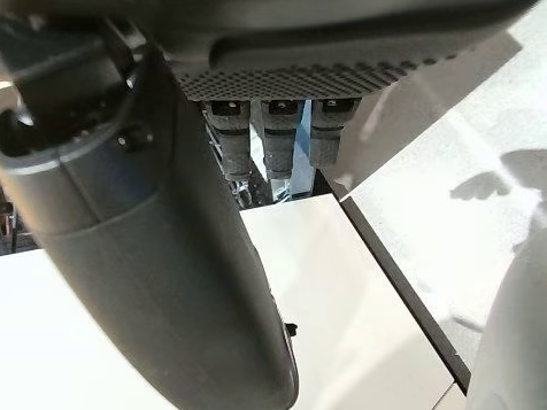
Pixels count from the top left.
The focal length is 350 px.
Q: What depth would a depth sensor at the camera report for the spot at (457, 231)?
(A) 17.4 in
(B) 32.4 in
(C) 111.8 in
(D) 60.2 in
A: (B) 32.4 in
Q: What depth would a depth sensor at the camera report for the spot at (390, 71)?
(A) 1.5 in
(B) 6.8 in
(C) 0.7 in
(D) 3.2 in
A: (D) 3.2 in
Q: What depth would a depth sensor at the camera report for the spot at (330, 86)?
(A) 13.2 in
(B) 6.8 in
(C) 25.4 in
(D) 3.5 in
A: (D) 3.5 in
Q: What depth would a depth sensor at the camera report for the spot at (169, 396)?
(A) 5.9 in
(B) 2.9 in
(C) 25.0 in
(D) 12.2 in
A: (B) 2.9 in
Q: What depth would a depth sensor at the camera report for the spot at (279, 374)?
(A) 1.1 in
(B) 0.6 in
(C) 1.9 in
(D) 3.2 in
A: (D) 3.2 in
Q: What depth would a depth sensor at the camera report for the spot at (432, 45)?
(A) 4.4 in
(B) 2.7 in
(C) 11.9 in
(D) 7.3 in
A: (B) 2.7 in
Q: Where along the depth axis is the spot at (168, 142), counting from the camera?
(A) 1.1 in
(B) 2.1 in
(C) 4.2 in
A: (B) 2.1 in
